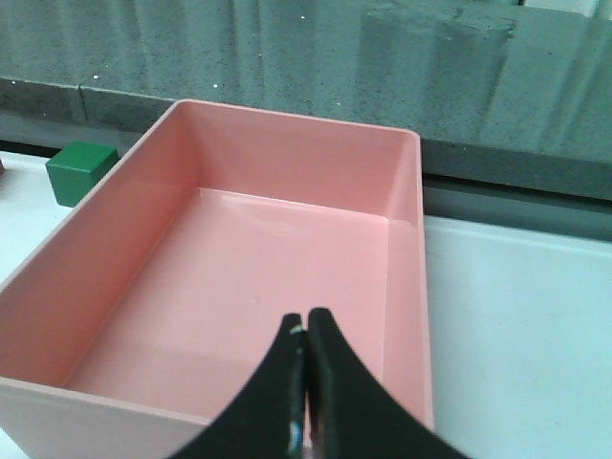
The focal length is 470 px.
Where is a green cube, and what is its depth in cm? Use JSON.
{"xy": [77, 167], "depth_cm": 45.7}
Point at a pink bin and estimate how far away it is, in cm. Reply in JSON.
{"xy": [241, 217], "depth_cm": 48.2}
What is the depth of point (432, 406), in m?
0.230
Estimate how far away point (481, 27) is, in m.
0.810
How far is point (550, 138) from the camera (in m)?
0.478
